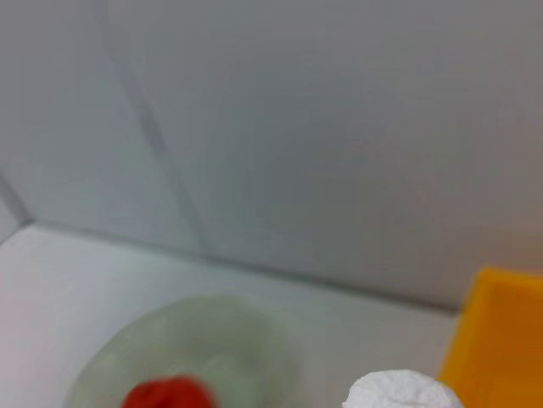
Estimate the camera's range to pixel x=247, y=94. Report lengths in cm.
44.6 centimetres
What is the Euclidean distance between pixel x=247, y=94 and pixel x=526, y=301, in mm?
273 millimetres
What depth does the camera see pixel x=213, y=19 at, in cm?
41.1 centimetres
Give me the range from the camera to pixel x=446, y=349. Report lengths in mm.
470 millimetres
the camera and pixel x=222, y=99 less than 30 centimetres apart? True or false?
False
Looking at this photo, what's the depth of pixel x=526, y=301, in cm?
37.1 centimetres
